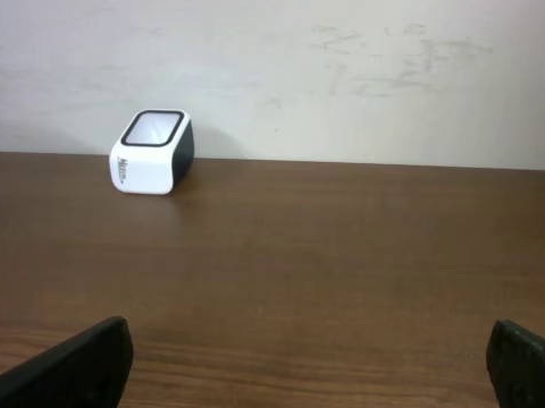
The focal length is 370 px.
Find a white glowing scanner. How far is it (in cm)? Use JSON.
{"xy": [153, 151], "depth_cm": 49.8}
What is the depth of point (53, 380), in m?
0.067
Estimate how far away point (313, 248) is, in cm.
41.6
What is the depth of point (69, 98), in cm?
60.5
